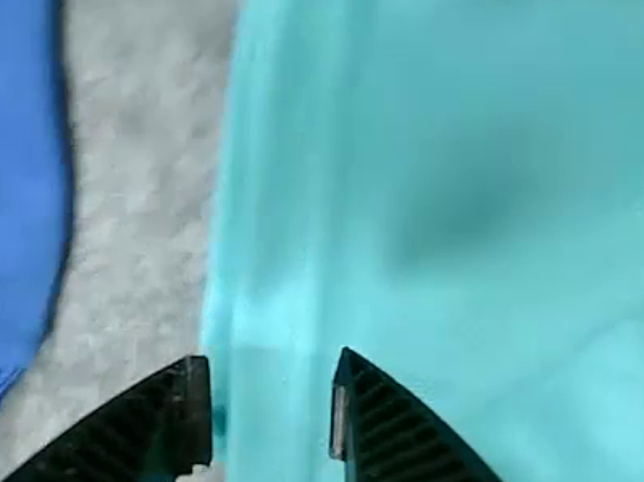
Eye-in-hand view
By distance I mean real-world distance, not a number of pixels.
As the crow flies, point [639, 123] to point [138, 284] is 99 millimeters.
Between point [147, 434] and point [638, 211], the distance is 100 millimeters.
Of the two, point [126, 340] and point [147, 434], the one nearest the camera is point [147, 434].
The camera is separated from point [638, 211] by 148 millimeters.
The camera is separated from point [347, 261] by 143 millimeters.
